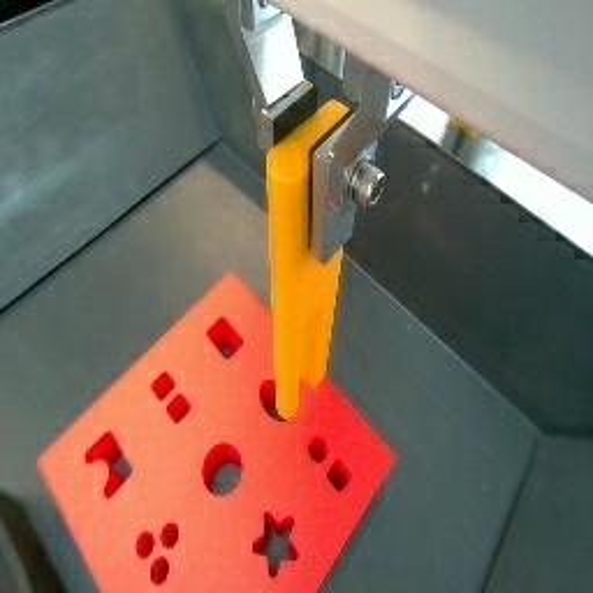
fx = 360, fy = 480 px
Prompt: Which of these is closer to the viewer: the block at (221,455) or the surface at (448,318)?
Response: The block at (221,455), by the look of it.

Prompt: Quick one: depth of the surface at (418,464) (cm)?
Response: It's about 38.1 centimeters away.

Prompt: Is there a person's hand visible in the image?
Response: No, there is not.

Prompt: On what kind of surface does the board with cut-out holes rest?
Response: A flat, dark grey surface

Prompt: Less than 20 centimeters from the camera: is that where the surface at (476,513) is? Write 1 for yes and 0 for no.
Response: 0

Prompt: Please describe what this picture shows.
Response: A metal gripper holds an upright yellow-orange piece above a red board with variously shaped holes, inside a grey, walled bin.

